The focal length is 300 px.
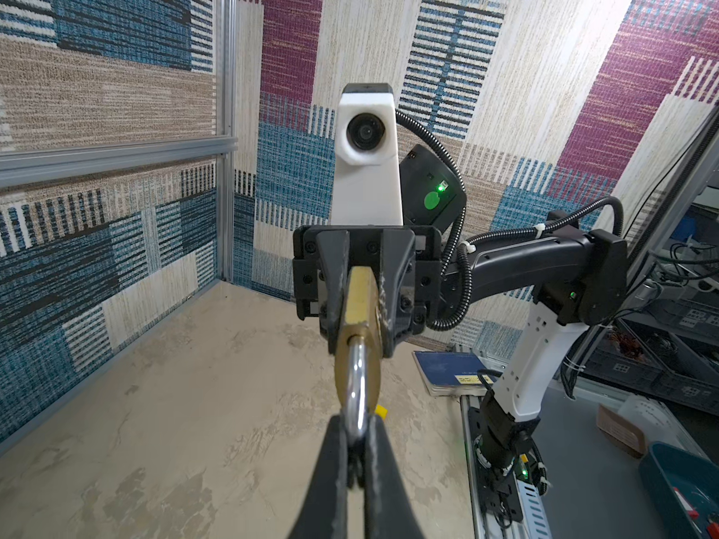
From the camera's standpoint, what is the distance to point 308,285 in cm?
21.4

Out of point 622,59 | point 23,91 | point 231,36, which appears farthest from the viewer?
point 231,36

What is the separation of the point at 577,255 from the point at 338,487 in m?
0.395

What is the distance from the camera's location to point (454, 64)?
23.83 inches

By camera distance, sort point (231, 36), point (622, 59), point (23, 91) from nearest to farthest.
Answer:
point (23, 91), point (622, 59), point (231, 36)

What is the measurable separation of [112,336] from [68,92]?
42.7 centimetres

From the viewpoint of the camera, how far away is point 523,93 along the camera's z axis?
602 mm

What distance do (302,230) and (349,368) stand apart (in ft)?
0.403

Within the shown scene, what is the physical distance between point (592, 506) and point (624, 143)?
65.5 centimetres

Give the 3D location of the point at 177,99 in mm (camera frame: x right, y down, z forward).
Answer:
(-373, -327, 612)

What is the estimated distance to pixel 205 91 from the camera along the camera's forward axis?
679 mm

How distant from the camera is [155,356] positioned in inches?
24.93

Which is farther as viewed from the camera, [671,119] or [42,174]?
[671,119]

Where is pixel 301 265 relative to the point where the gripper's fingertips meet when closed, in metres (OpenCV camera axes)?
(-0.039, -0.051, 0.112)

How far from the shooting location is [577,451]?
656 millimetres

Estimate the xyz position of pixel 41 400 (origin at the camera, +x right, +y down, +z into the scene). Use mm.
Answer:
(-539, 209, 519)

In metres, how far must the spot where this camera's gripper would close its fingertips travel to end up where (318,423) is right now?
0.548

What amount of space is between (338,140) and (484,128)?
59.1 centimetres

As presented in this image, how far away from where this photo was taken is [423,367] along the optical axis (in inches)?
29.76

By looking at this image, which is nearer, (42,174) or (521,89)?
(42,174)

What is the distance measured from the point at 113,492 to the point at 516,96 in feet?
3.050

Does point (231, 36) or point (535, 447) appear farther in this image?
point (231, 36)

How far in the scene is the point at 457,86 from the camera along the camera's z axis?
2.036 ft

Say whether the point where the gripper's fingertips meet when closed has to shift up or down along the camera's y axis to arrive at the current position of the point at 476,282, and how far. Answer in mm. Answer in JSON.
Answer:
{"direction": "up", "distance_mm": 35}

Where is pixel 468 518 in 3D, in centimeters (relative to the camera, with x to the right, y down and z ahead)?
(17.9, 38.0, 50.5)

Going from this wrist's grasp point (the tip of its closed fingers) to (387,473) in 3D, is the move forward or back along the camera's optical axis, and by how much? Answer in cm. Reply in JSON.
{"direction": "back", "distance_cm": 2.5}

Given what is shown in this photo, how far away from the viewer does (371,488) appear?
0.225ft
